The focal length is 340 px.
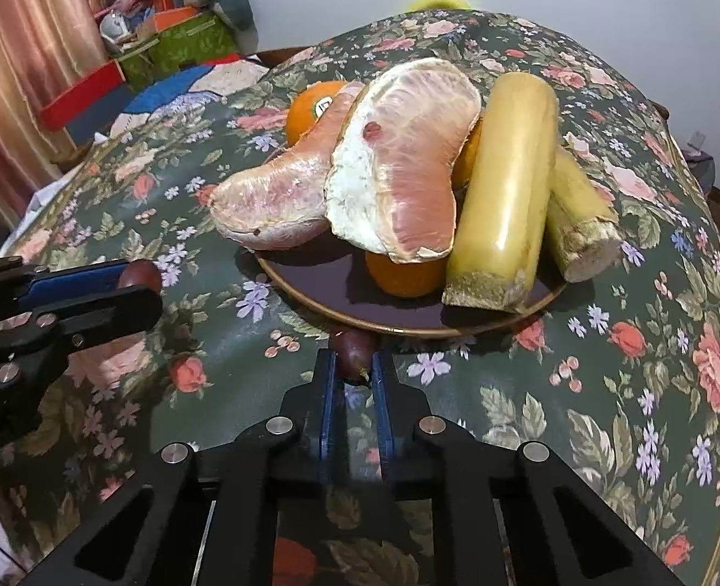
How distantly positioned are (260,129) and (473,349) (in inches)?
9.24

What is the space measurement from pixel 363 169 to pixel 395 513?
0.12 metres

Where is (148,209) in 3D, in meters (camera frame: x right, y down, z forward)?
(-0.150, -0.057, 0.200)

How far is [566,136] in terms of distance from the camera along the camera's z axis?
8.99 inches

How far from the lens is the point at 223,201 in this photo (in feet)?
0.46

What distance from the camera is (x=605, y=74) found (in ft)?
1.04

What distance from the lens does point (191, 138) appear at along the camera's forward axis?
24.0 centimetres

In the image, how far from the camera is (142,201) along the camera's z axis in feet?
0.66

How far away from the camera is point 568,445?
0.10 metres

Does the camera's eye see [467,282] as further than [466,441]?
Yes

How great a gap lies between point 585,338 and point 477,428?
2.60 inches

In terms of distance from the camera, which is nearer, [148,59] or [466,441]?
[466,441]

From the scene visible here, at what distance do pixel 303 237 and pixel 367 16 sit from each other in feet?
4.69

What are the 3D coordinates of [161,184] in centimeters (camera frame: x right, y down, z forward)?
(-14.6, -7.8, 20.9)

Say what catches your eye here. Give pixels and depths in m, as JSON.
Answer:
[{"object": "dark plate", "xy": [305, 283], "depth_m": 0.146}]

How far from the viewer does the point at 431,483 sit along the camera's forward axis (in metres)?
0.07

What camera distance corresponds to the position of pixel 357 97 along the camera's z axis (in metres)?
0.14

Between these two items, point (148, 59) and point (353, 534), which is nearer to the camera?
point (353, 534)
